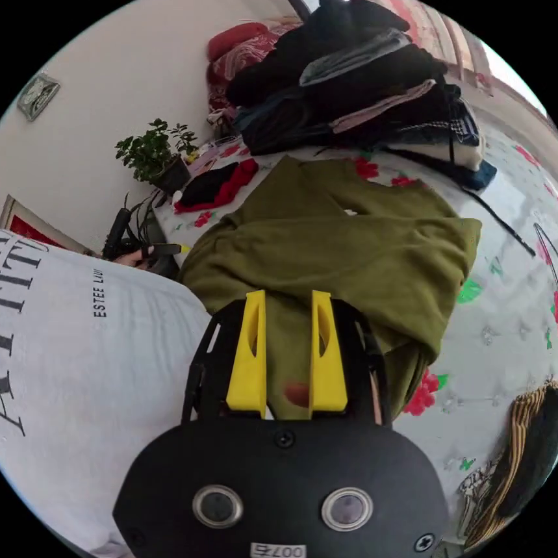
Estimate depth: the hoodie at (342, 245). Looks like 400 millimeters.
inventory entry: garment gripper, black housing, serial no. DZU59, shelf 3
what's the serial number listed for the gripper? DZU59
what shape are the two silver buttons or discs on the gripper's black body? round
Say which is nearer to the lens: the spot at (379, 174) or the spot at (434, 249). The closer one is the spot at (434, 249).
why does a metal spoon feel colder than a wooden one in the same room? metal conducts heat away from your hand faster than wood does.
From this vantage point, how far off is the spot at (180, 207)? Estimated at 802 millimeters.
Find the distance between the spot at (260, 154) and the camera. Around 807 millimeters.
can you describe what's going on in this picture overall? a black gripper with yellow fingers is held over an olive green garment on a surface with a flowery cover. a tall stack of folded dark clothes sits behind it, with a potted plant off to the left. part of a white printed garment fills the left side of the view.
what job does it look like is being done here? folding clothes
